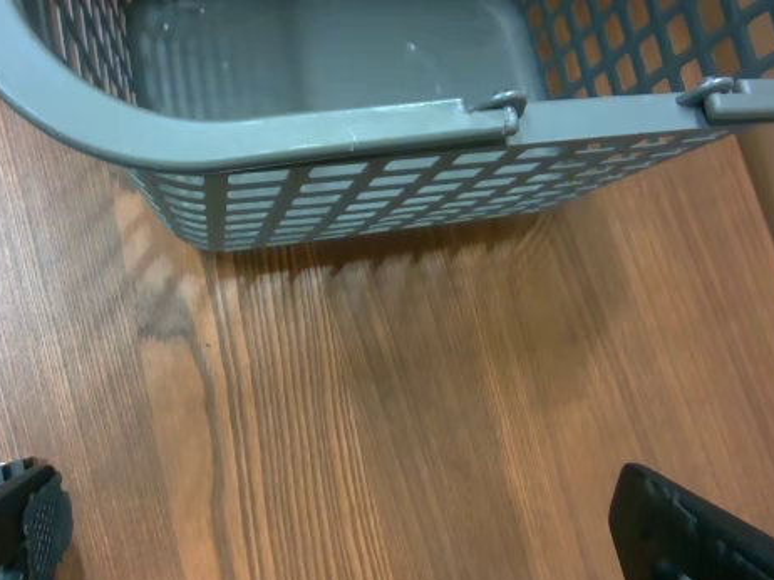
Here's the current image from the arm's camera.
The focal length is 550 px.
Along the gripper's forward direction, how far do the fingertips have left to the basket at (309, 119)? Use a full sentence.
The forward distance from the fingertips along the gripper's axis to the basket at (309, 119) is 11.0 cm.
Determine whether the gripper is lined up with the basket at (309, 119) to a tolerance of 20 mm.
No.
